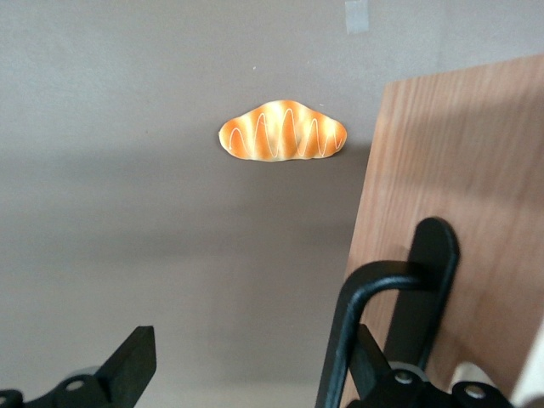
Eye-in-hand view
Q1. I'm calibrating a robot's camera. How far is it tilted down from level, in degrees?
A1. 74

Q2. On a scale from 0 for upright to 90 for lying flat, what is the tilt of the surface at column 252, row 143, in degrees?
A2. 77

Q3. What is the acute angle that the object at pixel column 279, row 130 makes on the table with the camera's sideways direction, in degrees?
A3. 0

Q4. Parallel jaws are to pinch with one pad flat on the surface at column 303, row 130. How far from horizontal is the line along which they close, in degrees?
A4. 78

